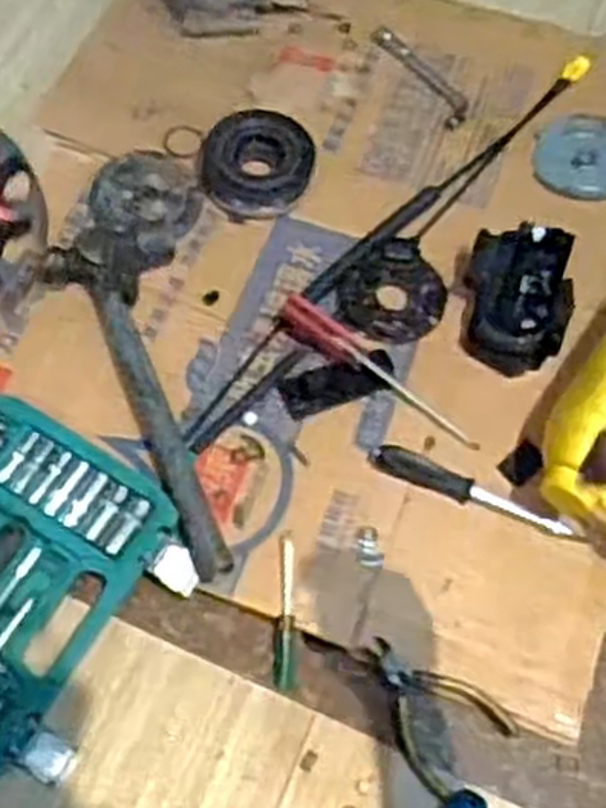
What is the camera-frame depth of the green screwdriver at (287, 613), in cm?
81.0
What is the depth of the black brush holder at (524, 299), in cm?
87.8
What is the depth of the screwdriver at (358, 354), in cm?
88.4
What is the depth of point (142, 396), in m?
0.852
